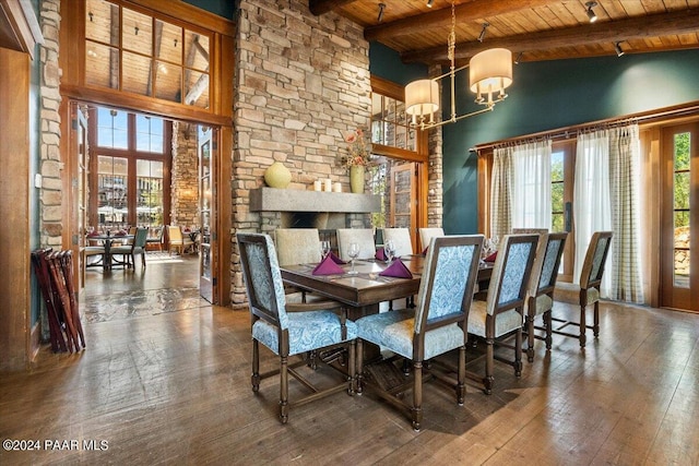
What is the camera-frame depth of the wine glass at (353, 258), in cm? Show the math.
Edge pixels: (353, 242), (353, 274)
Real size across the view ≈ 22.4 cm
Size in pixels = 274 - 242 = 32 px
Focal length ≈ 350 px
Depth = focal length * real size / size in pixels = 350 * 22.4 / 32 = 245.0 cm
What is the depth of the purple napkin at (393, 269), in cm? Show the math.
Edge pixels: (379, 273), (412, 277)
Real size across the view ≈ 21.2 cm
Size in pixels = sqrt((412 - 379)^2 + (277 - 273)^2) = 33 px
Depth = focal length * real size / size in pixels = 350 * 21.2 / 33 = 224.8 cm
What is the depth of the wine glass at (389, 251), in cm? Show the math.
Edge pixels: (387, 240), (392, 261)
Real size across the view ≈ 16.9 cm
Size in pixels = sqrt((392 - 387)^2 + (261 - 240)^2) = 22 px
Depth = focal length * real size / size in pixels = 350 * 16.9 / 22 = 268.9 cm
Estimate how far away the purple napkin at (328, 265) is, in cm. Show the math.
Edge pixels: (312, 271), (344, 271)
Real size across the view ≈ 21.6 cm
Size in pixels = 344 - 312 = 32 px
Depth = focal length * real size / size in pixels = 350 * 21.6 / 32 = 236.3 cm
